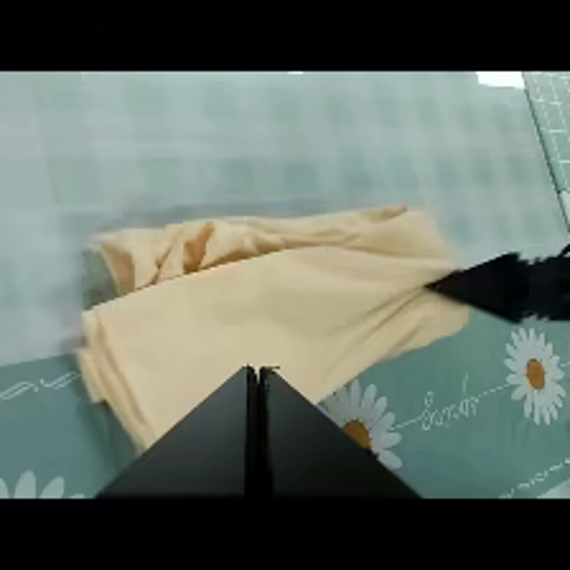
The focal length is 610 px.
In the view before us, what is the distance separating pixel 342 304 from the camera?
55.0 cm

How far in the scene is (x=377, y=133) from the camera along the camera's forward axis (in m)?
0.683

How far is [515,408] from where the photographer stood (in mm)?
714

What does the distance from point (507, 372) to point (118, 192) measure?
0.497 meters

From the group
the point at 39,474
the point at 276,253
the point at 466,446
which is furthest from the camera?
the point at 466,446

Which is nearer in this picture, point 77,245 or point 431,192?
point 77,245

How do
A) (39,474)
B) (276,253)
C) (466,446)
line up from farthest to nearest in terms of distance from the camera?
(466,446) > (276,253) > (39,474)

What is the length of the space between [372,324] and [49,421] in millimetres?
300

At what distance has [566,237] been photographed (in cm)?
86.4

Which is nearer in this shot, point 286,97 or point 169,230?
point 169,230

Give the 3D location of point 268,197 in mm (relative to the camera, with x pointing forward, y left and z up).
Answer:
(576, -3, 92)

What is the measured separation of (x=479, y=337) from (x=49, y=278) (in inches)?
19.15

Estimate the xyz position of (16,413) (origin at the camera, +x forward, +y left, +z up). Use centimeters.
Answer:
(41.3, 16.8, -8.0)

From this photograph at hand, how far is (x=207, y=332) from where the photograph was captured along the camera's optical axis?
480 millimetres

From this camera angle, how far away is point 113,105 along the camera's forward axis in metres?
0.506

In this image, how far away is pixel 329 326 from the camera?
54.5 cm

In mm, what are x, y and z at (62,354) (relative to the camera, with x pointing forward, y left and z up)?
(439, 146, -43)

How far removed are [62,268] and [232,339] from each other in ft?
0.464

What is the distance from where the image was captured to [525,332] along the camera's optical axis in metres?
0.761

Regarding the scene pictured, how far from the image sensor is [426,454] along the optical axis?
2.030ft

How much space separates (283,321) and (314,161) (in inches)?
7.53

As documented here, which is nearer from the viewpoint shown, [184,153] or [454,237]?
[184,153]

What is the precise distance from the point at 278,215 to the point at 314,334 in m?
0.122
